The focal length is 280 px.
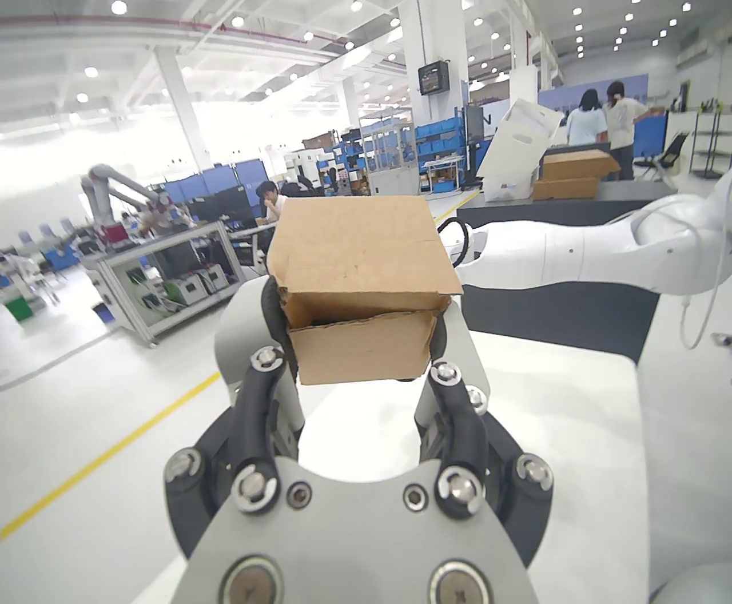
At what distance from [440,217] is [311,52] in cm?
597.9

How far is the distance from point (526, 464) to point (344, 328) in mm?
76

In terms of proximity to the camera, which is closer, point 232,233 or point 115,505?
point 115,505

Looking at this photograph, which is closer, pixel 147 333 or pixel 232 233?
pixel 147 333

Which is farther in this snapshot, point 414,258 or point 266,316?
point 414,258

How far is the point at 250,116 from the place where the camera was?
21.967ft

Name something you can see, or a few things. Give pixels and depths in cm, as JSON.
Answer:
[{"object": "carton", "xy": [358, 306], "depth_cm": 11.3}]

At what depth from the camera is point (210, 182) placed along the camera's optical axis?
6204 mm

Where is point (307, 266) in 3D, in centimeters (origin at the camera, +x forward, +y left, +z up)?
(11.5, 2.1, 1.7)

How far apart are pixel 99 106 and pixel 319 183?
5.323m

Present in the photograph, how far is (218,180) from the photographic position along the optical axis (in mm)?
6260

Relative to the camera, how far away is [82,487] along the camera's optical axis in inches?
52.61

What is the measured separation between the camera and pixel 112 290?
2.348 m

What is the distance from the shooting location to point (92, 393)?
2123mm

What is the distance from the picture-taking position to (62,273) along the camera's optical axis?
5.960 m

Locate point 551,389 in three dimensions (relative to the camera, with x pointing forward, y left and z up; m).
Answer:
(0.556, -0.405, -0.175)

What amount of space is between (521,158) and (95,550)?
2.427 meters

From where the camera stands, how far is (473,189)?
6.542 metres
